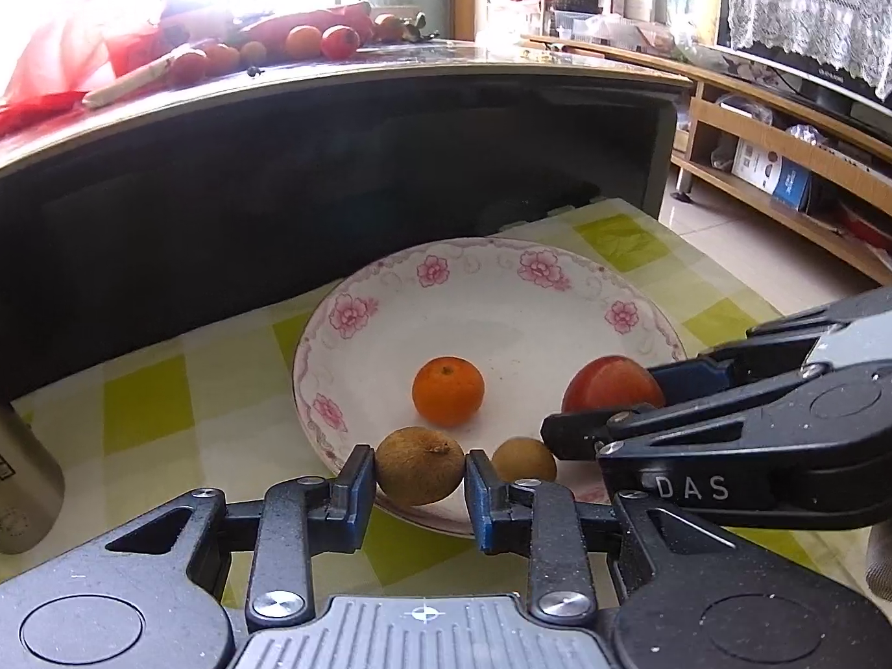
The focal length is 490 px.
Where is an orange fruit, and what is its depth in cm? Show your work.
Position in the image: (449, 383)
Opposite edges: (422, 416), (473, 365)
Apparent span = sqrt((473 - 422)^2 + (416 - 365)^2) = 72 px
Real span ≈ 3.2 cm
Distance from the camera = focal length * real span / apparent span = 490 * 3.2 / 72 = 21.8 cm
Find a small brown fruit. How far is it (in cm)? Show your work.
Position in the image: (420, 465)
Opposite edges: (420, 426), (420, 505)
Apparent span = 505 - 426 = 79 px
Real span ≈ 2.4 cm
Distance from the camera = focal length * real span / apparent span = 490 * 2.4 / 79 = 14.9 cm
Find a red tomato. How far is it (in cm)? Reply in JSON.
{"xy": [340, 40], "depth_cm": 30.5}
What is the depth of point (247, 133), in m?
0.217
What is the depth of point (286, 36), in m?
0.360
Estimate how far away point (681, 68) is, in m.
1.018
